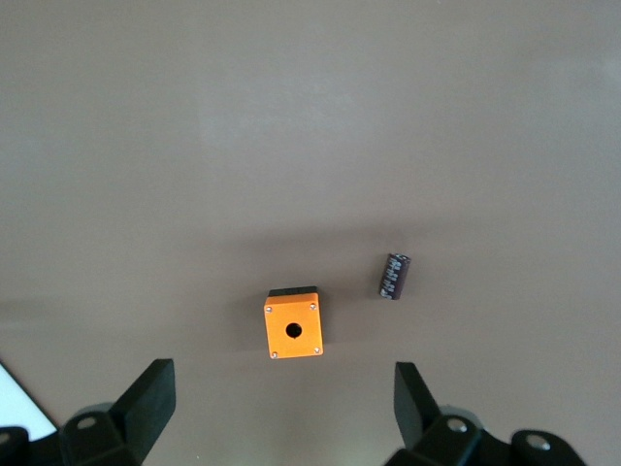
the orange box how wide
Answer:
Maybe 2.9 inches.
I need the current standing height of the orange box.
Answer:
It's 2.5 inches tall.
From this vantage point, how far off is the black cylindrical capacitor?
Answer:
20.8 inches or so.
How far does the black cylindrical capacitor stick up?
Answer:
I'd say 1.0 inches.
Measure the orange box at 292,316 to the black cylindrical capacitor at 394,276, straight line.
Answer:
Best guess: 6.0 inches.
